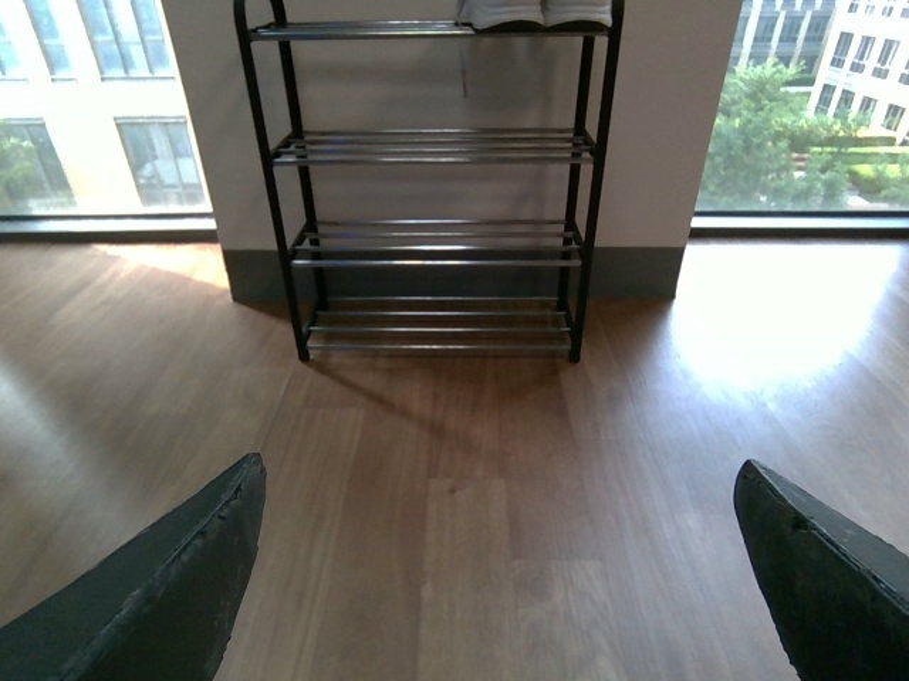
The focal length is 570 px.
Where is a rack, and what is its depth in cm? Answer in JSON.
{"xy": [343, 322], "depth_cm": 115.3}
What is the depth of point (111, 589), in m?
0.065
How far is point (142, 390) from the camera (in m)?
0.955
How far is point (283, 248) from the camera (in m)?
0.970
